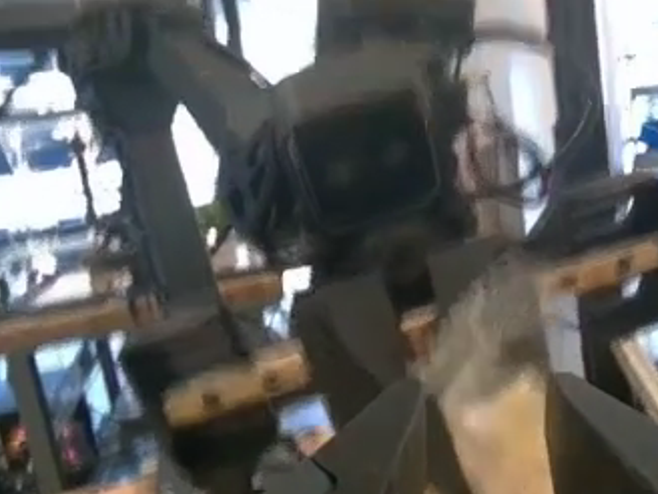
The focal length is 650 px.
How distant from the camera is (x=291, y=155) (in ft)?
0.682

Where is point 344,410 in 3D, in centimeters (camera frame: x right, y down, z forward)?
(0.5, 4.9, 19.3)

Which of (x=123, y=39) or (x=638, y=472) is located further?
(x=123, y=39)

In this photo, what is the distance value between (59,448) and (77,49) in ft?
5.429

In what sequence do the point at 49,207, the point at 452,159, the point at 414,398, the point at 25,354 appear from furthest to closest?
the point at 49,207 > the point at 25,354 > the point at 452,159 > the point at 414,398

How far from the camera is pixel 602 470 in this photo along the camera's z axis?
75mm

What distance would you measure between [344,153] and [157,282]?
12.59 inches

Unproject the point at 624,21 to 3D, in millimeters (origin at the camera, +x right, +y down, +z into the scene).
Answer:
(2028, -1556, 4263)

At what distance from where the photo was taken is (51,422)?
1.855m

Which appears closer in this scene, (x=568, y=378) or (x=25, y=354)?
(x=568, y=378)

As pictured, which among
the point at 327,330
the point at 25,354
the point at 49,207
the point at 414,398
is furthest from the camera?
the point at 49,207

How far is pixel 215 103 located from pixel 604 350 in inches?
16.45

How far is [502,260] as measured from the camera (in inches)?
7.55

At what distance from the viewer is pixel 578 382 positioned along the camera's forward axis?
96 mm

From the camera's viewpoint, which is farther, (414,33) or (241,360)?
(414,33)

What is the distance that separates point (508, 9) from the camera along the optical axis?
3.794 metres

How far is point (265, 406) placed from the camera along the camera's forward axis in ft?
0.738

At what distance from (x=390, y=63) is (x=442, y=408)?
11.5 cm

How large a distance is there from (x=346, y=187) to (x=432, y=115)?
36 mm

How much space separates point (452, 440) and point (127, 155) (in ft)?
1.327

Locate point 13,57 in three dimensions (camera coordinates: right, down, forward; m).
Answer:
(-1.757, -1.066, 4.036)

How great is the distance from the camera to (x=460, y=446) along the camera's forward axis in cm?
14.0

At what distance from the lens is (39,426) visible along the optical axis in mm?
1797
